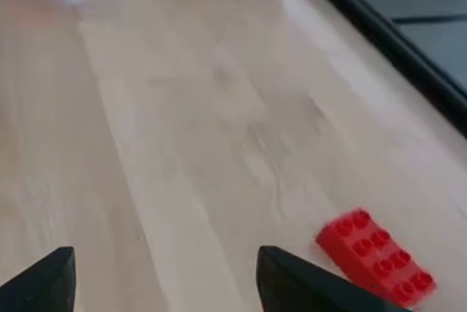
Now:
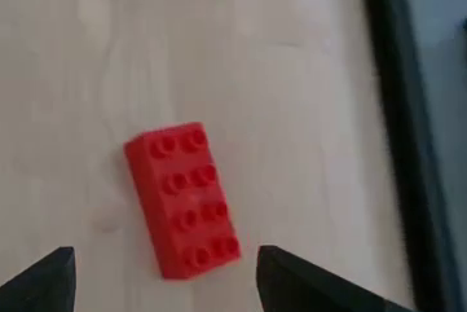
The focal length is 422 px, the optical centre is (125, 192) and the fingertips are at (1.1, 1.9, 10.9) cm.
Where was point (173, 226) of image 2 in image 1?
[377, 274]
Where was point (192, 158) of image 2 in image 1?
[366, 228]
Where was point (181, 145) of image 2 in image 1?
[356, 223]
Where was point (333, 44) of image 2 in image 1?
[423, 136]
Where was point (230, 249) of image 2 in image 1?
[426, 280]
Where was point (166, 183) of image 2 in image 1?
[358, 246]
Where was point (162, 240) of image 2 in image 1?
[374, 285]
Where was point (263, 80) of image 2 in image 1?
[387, 173]
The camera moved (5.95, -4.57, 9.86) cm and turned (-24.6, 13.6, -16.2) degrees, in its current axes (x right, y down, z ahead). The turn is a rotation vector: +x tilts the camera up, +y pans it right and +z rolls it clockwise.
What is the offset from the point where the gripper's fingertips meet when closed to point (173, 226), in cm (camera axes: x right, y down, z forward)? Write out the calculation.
In image 1: (377, 274)
Lens distortion: small
Without the rotation = (377, 274) rotated by (24.6, -13.6, 16.2) degrees = (249, 140)
Disparity in y = 140 − 226 = -86 px
Pixels from centre = 140 − 192 = -52 px
Depth = (focal length × move down − pixels from centre × move ahead) ÷ disparity = (422 × (-4.57) − (-52) × 9.86) ÷ (-86) = (-1928.54 − (-512.72)) ÷ (-86) = -1415.82 ÷ (-86) = 16.5 cm
Right of the camera = (x − centre x) × depth ÷ focal length = (173 − 125) × 16.5 ÷ 422 = 1.9 cm
Down from the camera = (y − centre y) × depth ÷ focal length = (226 − 192) × 16.5 ÷ 422 = 1.3 cm
Offset = (right, down, depth) − fingertips = (1.9, 1.3, 16.5) − (1.1, 1.9, 10.9) = (0.8, -0.6, 5.6) cm
Between the fingers? no
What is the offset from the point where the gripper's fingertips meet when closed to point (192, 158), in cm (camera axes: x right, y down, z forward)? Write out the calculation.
In image 1: (366, 228)
Lens distortion: small
Without the rotation = (366, 228) rotated by (24.6, -13.6, 16.2) degrees = (258, 98)
Disparity in x = 258 − 192 = 66 px
Pixels from centre = 258 − 125 = 133 px
Depth = (focal length × move right − pixels from centre × move ahead) ÷ disparity = (422 × 5.95 − 133 × 9.86) ÷ 66 = (2510.9 − 1311.38) ÷ 66 = 1199.52 ÷ 66 = 18.2 cm
Right of the camera = (x − centre x) × depth ÷ focal length = (192 − 125) × 18.2 ÷ 422 = 2.9 cm
Down from the camera = (y − centre y) × depth ÷ focal length = (158 − 192) × 18.2 ÷ 422 = -1.5 cm
Offset = (right, down, depth) − fingertips = (2.9, -1.5, 18.2) − (1.1, 1.9, 10.9) = (1.8, -3.4, 7.3) cm
Between the fingers? no
